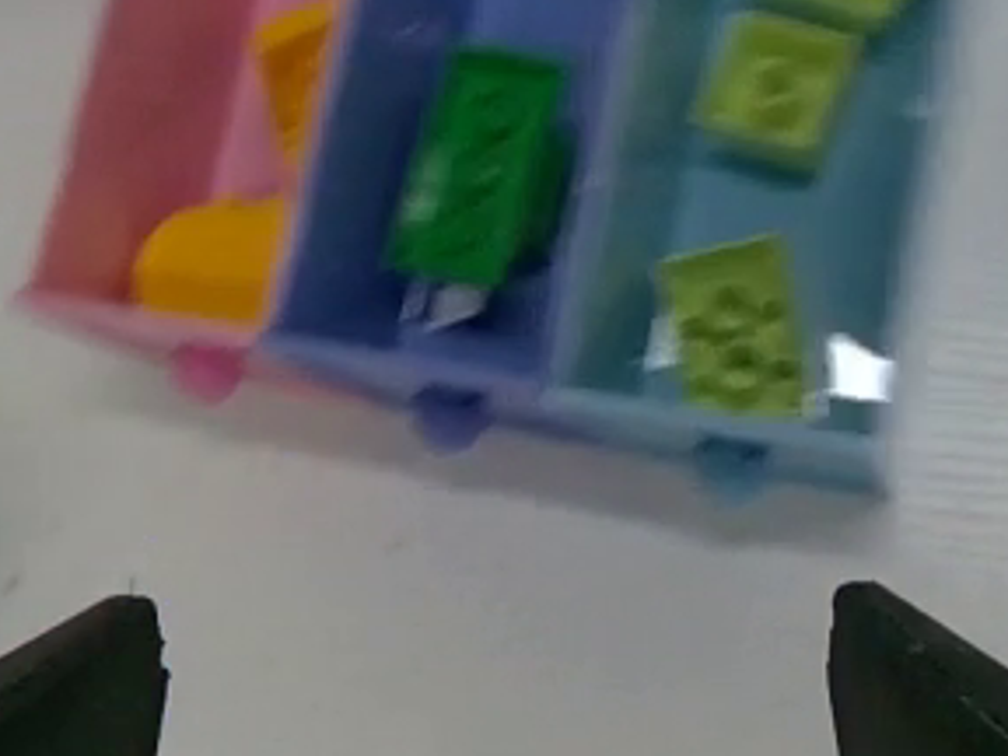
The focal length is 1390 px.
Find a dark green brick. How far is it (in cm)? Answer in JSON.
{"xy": [484, 162], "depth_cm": 36.9}
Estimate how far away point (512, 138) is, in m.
0.369
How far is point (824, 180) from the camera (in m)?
0.371
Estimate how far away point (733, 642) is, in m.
0.361
